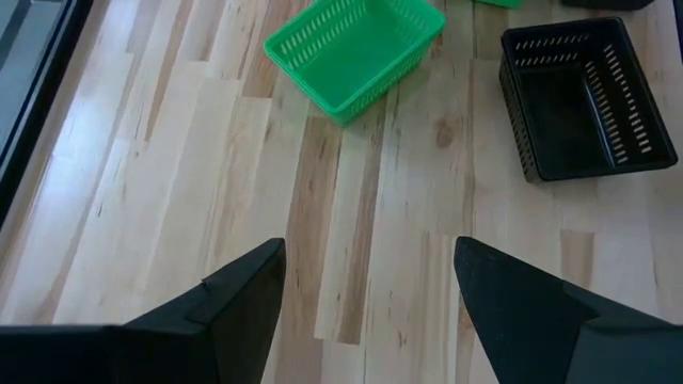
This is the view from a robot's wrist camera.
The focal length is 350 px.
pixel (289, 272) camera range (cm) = 34.5
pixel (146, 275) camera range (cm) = 35.5
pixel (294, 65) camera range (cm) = 39.1
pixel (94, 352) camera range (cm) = 3.5
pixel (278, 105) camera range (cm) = 39.9
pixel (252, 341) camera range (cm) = 7.6
